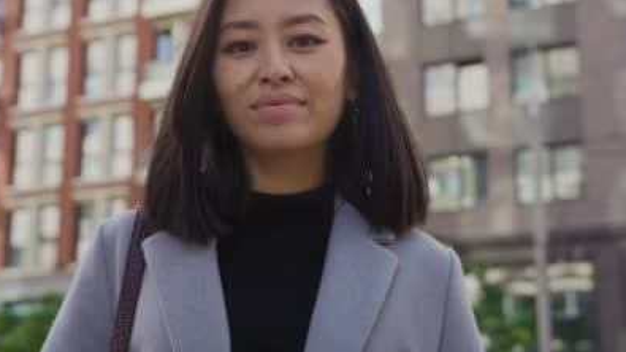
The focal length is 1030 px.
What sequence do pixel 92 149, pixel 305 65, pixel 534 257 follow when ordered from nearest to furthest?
pixel 305 65, pixel 534 257, pixel 92 149

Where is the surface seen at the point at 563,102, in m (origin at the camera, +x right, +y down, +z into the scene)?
(6.18, -1.83, 25.69)

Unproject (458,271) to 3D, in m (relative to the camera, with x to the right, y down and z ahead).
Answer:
(0.33, 0.22, 2.35)

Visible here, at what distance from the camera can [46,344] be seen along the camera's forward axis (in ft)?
7.15

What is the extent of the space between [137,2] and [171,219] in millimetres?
30742

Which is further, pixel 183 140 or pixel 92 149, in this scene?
pixel 92 149

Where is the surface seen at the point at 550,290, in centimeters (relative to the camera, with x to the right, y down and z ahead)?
(567, 274, 2498)

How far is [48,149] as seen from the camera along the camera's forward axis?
3209 cm

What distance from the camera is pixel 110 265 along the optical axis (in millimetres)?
2280

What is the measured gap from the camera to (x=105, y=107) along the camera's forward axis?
3141 centimetres

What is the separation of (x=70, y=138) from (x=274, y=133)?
30.4 meters

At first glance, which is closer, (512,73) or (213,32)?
(213,32)

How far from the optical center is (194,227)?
2.22 metres

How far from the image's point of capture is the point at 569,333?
971 inches

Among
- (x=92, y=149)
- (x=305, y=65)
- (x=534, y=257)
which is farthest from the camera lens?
(x=92, y=149)

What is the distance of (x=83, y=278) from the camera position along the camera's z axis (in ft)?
7.38

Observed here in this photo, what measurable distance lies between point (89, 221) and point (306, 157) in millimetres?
29540

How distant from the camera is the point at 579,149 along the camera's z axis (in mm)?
25342

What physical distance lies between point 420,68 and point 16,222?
546 inches

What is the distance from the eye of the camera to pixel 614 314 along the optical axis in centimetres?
2447

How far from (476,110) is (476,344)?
24.5m

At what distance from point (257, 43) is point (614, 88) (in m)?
24.2

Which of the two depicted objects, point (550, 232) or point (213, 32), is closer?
point (213, 32)
